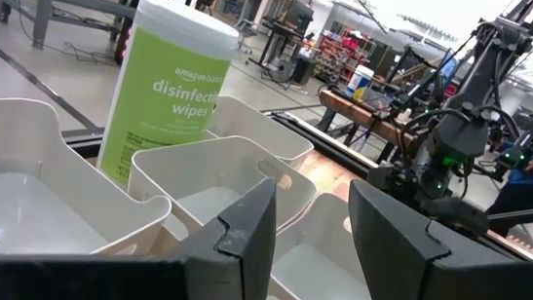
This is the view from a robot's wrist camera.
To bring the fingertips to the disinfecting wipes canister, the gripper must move 0.123 m to the left, 0.007 m up and 0.215 m forward.
